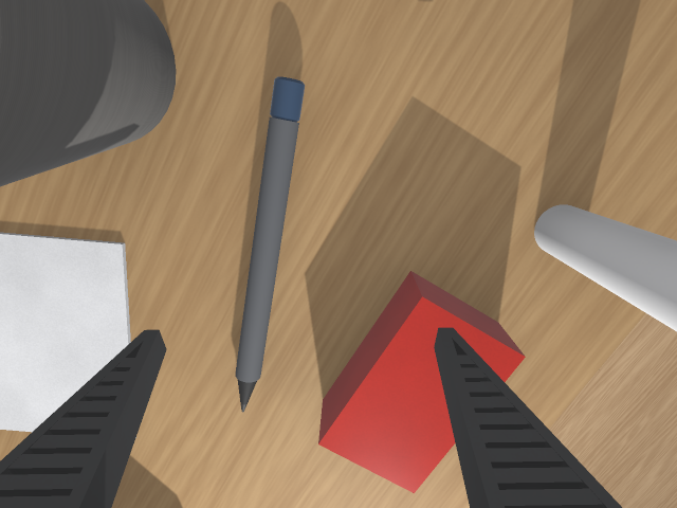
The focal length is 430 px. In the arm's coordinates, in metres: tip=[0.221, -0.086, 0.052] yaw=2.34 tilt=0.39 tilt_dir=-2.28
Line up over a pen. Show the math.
Pen: at (268, 231)
Spot straight below the gripper: (312, 284)
Gap right in the image ~ -0.015 m
Gap up in the image ~ 0.025 m
Image right, in the arm's axes = (cos(yaw), sin(yaw)) = (cos(2.34), sin(2.34)) = (-0.696, 0.718)
Image up, in the arm's axes = (-sin(yaw), cos(yaw)) = (-0.718, -0.696)
Move = gap right * image right + gap up * image up = -0.015 * (-0.696, 0.718) + 0.025 * (-0.718, -0.696) = (-0.008, -0.028) m
Target = tip + move = (0.221, -0.086) + (-0.008, -0.028) = (0.213, -0.114) m
Distance to move = sqrt((-0.008)**2 + (-0.028)**2) = 0.029 m
Lined up before moving (within 0.02 m)? 0.029 >= 0.02, so no
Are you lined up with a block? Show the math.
Block: at (404, 384)
Spot straight below the gripper: (312, 284)
Gap right in the image ~ 0.037 m
Gap up in the image ~ -0.028 m
Image right, in the arm's axes = (cos(yaw), sin(yaw)) = (cos(2.34), sin(2.34)) = (-0.696, 0.718)
Image up, in the arm's axes = (-sin(yaw), cos(yaw)) = (-0.718, -0.696)
Move = gap right * image right + gap up * image up = 0.037 * (-0.696, 0.718) + (-0.028) * (-0.718, -0.696) = (-0.006, 0.046) m
Target = tip + move = (0.221, -0.086) + (-0.006, 0.046) = (0.215, -0.040) m
Distance to move = sqrt((-0.006)**2 + 0.046**2) = 0.046 m
Lined up (within 0.02 m)? 0.046 >= 0.02, so no
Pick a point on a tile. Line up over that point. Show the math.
Tile: at (56, 321)
Spot straight below the gripper: (312, 284)
Gap right in the image ~ -0.110 m
Gap up in the image ~ -0.016 m
Image right, in the arm's axes = (cos(yaw), sin(yaw)) = (cos(2.34), sin(2.34)) = (-0.696, 0.718)
Image up, in the arm's axes = (-sin(yaw), cos(yaw)) = (-0.718, -0.696)
Move = gap right * image right + gap up * image up = -0.110 * (-0.696, 0.718) + (-0.016) * (-0.718, -0.696) = (0.088, -0.068) m
Target = tip + move = (0.221, -0.086) + (0.088, -0.068) = (0.309, -0.154) m
Distance to move = sqrt(0.088**2 + (-0.068)**2) = 0.111 m
Lined up before moving (within 0.02 m)? 0.111 >= 0.02, so no
